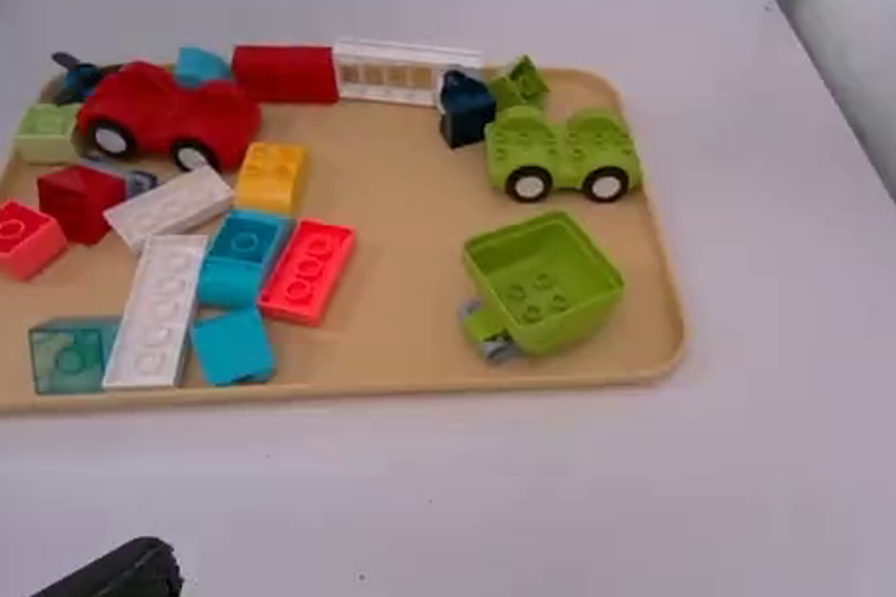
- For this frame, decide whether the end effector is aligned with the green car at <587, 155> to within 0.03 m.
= No.
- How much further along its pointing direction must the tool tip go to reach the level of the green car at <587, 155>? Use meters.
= 0.397
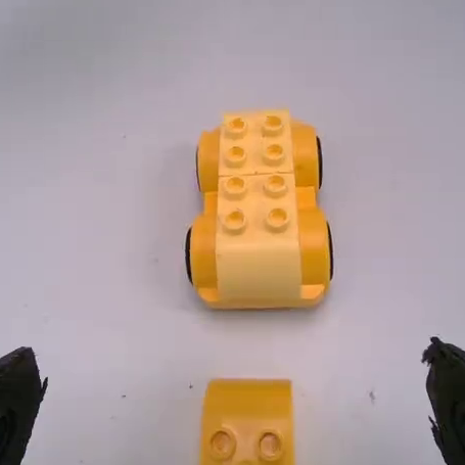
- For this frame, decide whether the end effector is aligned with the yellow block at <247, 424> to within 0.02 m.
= No.
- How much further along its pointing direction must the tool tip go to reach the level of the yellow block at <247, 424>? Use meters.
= 0.020
